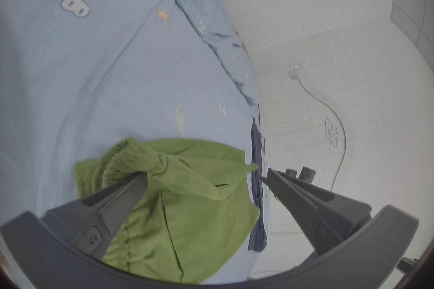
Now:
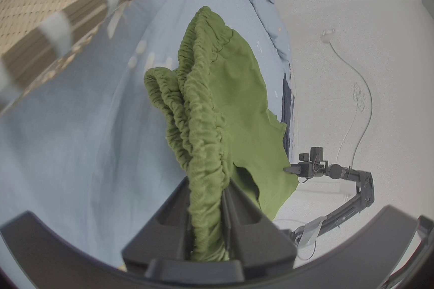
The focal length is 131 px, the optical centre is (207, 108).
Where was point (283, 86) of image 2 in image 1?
[252, 135]
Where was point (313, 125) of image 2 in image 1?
[286, 165]
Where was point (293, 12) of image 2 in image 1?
[261, 48]
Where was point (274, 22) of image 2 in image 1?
[240, 69]
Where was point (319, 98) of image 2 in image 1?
[290, 137]
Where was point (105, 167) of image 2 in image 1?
out of view
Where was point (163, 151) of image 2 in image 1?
out of view
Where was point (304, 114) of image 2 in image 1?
[276, 155]
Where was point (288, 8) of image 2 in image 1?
[255, 45]
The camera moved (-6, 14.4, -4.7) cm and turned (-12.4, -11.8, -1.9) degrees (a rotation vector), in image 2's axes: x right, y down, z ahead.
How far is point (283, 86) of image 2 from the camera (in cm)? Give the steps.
In image 1: (252, 135)
Lens distortion: too large to triangulate
Depth ~ 69.0 cm
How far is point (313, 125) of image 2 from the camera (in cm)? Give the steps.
In image 1: (286, 165)
Lens distortion: too large to triangulate
Depth ~ 80.7 cm
